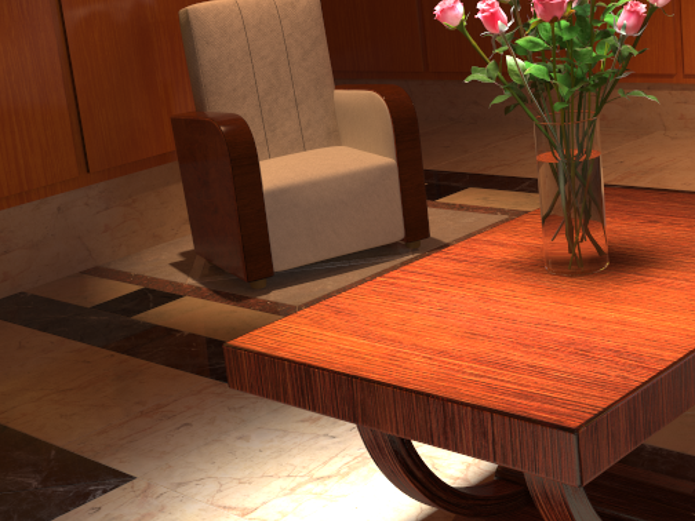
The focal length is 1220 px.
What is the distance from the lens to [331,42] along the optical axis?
7.37m

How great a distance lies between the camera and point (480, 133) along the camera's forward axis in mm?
6508

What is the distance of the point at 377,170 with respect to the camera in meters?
4.32

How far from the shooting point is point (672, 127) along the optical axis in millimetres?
5989

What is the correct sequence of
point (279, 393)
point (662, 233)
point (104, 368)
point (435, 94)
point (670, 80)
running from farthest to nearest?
point (435, 94)
point (670, 80)
point (104, 368)
point (662, 233)
point (279, 393)

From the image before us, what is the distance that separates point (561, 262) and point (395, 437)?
1.46ft

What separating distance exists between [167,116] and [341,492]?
8.36 ft

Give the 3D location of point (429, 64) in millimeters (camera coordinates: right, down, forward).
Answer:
(466, -1116, 6887)

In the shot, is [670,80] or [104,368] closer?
[104,368]

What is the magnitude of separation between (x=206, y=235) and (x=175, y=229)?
2.07 feet

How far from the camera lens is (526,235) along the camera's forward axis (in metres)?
2.55

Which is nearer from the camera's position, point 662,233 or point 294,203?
point 662,233

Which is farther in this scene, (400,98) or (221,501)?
(400,98)

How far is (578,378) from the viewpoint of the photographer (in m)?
1.79

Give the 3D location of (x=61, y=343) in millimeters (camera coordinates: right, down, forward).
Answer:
(-911, 264, 3914)

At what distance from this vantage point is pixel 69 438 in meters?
3.17

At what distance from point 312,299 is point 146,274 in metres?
0.82

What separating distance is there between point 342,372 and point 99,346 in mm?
2072

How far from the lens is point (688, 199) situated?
2675mm

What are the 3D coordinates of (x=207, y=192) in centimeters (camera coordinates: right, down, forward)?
(-50, -24, 432)

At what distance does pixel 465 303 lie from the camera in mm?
2171

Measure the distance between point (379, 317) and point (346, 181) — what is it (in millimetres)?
2151

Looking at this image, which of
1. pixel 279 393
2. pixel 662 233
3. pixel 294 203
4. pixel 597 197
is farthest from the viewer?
pixel 294 203
